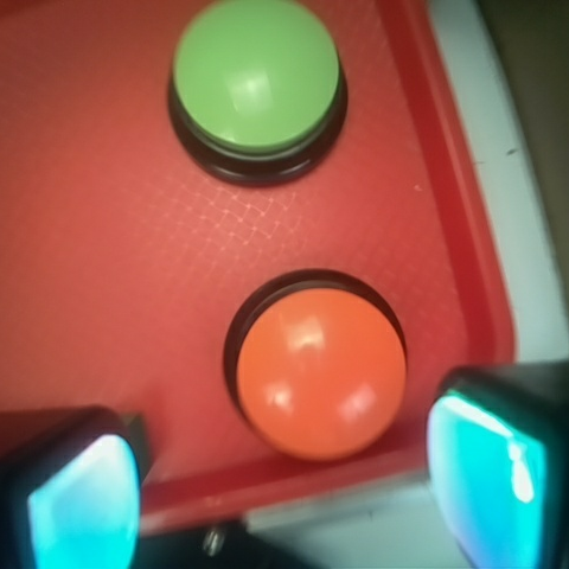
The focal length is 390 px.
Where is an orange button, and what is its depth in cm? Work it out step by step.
Position in the image: (319, 372)
Edge pixels: (321, 288), (321, 460)
Span in the image = 460 - 288 = 172 px
Real span ≈ 7.2 cm
Distance from the camera = focal length · real span / span in the image = 390 · 7.2 / 172 = 16.3 cm
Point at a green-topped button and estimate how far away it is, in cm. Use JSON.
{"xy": [257, 78], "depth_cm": 16.1}
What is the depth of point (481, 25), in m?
0.20
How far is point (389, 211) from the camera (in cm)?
19.8
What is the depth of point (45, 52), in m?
0.20
